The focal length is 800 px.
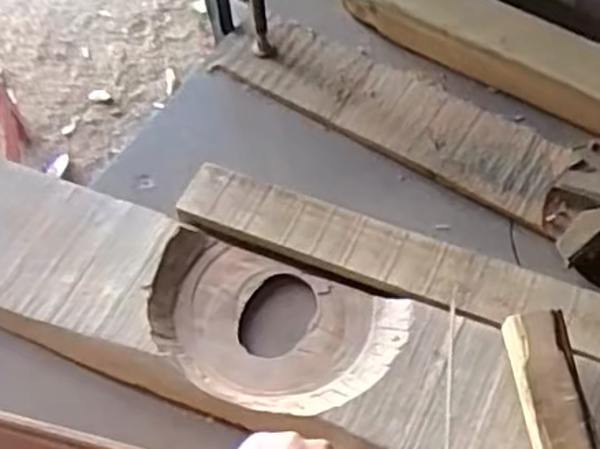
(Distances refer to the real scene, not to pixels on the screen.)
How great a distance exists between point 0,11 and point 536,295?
158.6cm

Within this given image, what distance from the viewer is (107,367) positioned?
0.61 m

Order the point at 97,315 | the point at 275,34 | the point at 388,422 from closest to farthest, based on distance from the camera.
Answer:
1. the point at 388,422
2. the point at 97,315
3. the point at 275,34

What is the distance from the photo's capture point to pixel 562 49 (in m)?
0.73

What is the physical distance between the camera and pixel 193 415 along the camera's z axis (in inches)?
23.57

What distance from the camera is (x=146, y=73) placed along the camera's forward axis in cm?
178.8

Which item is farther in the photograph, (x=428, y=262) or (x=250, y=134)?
(x=250, y=134)

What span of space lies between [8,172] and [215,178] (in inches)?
6.90

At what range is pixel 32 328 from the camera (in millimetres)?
630

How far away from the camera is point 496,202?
681mm

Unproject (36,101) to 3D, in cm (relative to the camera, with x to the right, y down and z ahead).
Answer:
(-55.8, -25.6, 175.6)

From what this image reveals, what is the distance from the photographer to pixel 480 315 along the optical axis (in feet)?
2.02

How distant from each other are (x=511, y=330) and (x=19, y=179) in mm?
426

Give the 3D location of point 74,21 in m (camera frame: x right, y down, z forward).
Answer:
(-0.505, -0.452, 1.873)

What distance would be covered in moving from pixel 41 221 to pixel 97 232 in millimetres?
50

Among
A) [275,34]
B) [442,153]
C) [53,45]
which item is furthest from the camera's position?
[53,45]

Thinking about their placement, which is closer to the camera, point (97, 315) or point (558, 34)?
point (97, 315)

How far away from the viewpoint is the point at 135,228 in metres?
0.66

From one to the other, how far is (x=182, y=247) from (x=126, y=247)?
0.04 meters

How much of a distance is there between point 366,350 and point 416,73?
0.29 m

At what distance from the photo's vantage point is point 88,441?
0.46 m

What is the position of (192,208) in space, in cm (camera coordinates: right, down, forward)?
(-9.0, -1.3, 68.0)

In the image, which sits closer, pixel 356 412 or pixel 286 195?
pixel 356 412
